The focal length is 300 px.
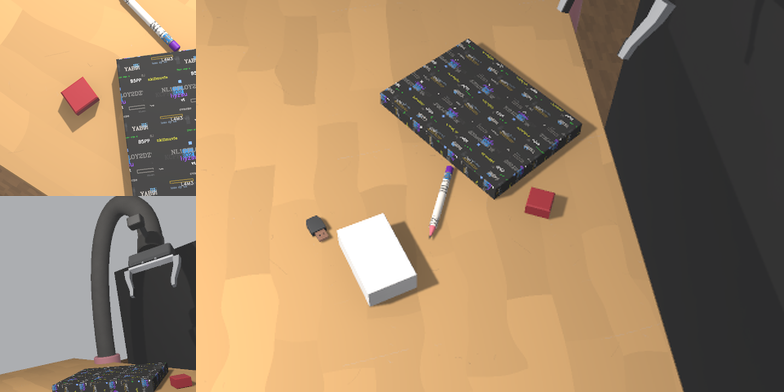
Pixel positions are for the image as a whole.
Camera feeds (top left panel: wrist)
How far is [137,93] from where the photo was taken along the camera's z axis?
0.320 metres

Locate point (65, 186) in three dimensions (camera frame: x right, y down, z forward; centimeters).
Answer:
(-3.5, 9.7, 33.3)

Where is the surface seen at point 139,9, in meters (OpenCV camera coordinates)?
(0.049, -0.105, 0.353)

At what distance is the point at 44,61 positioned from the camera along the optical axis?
1.196 feet

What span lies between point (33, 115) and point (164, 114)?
15.0cm

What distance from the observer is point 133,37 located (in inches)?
14.06

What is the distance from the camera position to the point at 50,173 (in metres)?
0.338

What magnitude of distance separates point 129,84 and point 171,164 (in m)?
0.093

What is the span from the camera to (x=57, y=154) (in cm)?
34.1

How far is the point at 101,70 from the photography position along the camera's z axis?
1.161 feet

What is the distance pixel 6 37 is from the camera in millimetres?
377

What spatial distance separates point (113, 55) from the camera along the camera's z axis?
0.356m
